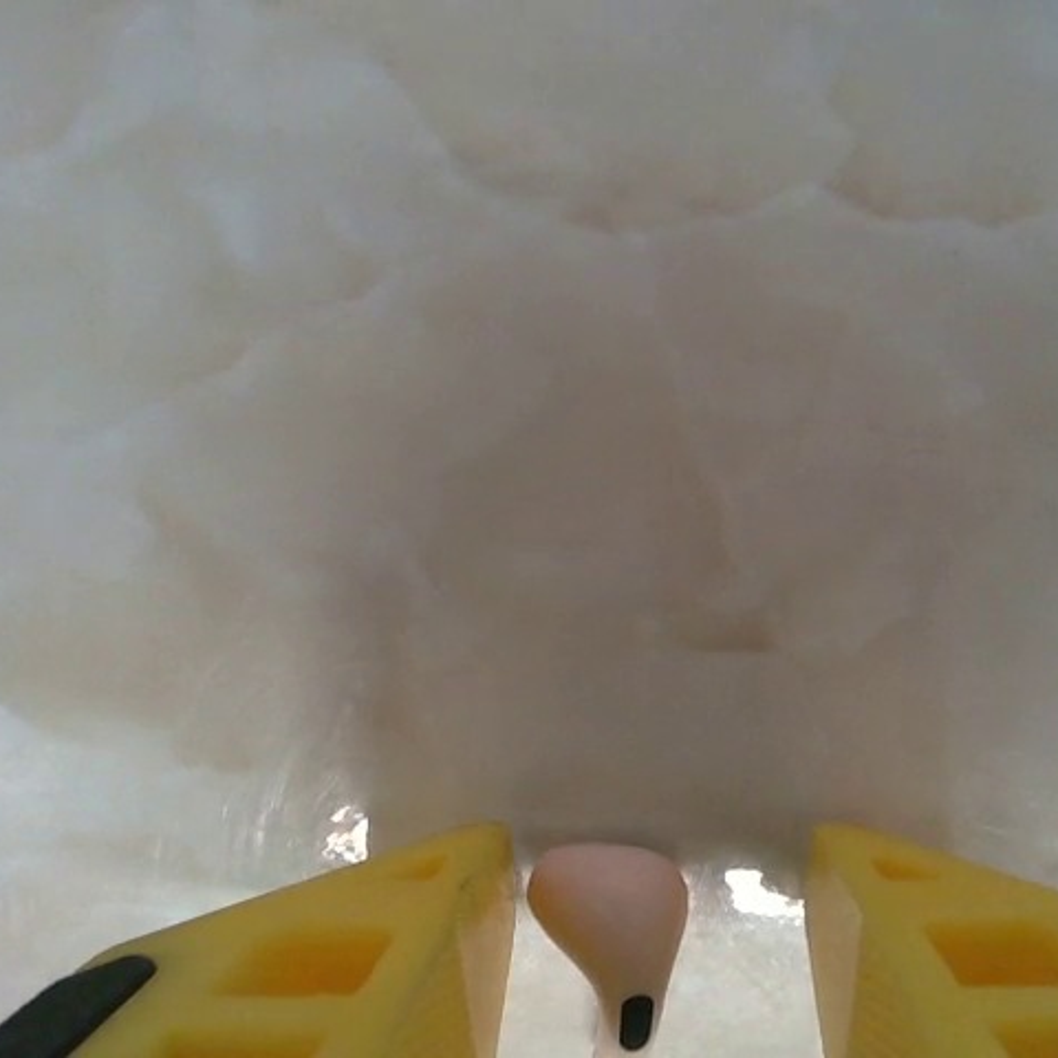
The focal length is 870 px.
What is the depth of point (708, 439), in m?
0.08
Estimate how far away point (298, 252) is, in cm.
8.0
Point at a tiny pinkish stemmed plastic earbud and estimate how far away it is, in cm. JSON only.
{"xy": [607, 902], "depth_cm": 8.7}
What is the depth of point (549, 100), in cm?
7.7
